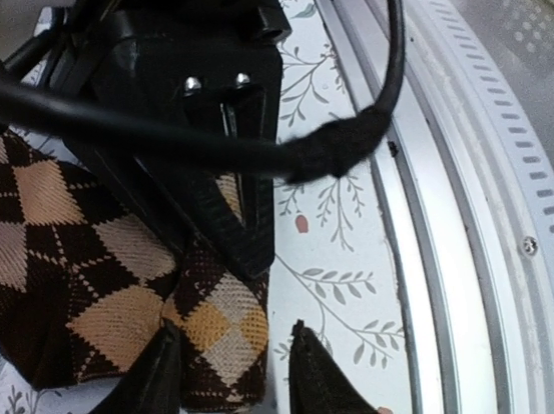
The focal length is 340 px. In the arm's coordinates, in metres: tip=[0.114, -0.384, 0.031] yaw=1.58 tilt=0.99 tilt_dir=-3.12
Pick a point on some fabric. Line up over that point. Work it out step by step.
Fabric: pixel (69, 279)
Where the gripper would land: (235, 341)
Error right in the image ≈ -0.063 m
Error up in the image ≈ 0.019 m
Image right, in the arm's axes = (cos(yaw), sin(yaw)) = (cos(1.58), sin(1.58)) = (-0.009, 1.000)
Image up, in the arm's axes = (-sin(yaw), cos(yaw)) = (-1.000, -0.009)
Move = error right · image right + error up · image up = -0.063 · (-0.009, 1.000) + 0.019 · (-1.000, -0.009) = (-0.018, -0.063) m
New position = tip + move = (0.114, -0.384) + (-0.018, -0.063) = (0.096, -0.447) m
Length of the move = √((-0.018)² + (-0.063)²) = 0.066 m
Lined up already (within 0.02 m)? 0.066 ≥ 0.02, so no
